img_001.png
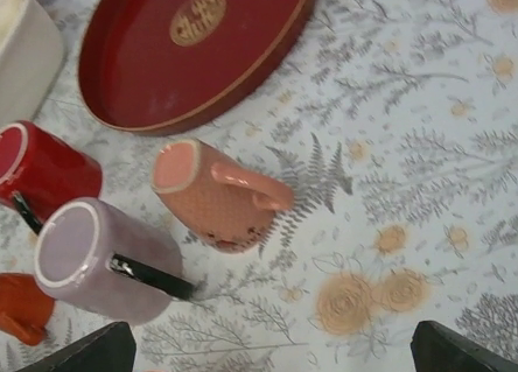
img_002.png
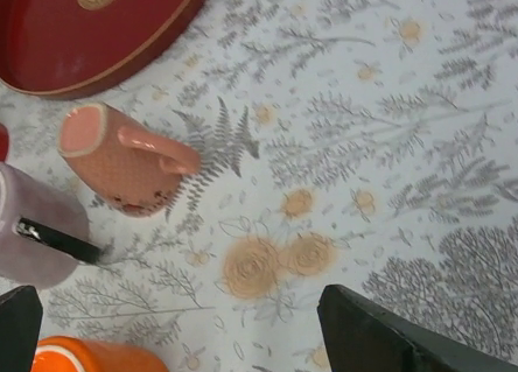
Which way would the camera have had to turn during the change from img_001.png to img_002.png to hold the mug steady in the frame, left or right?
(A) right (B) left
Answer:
(B)
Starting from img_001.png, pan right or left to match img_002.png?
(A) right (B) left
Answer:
(A)
